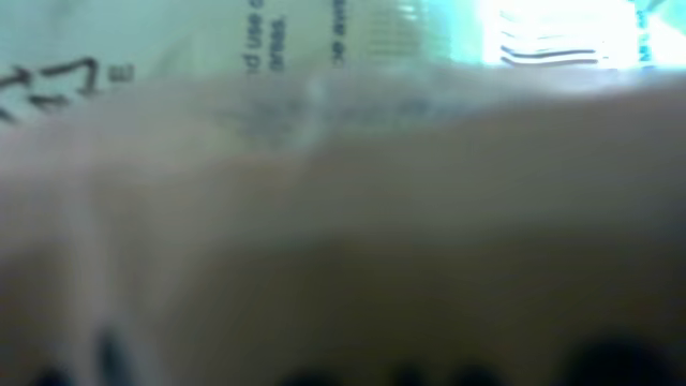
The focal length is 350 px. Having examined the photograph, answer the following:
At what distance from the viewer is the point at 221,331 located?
0.303ft
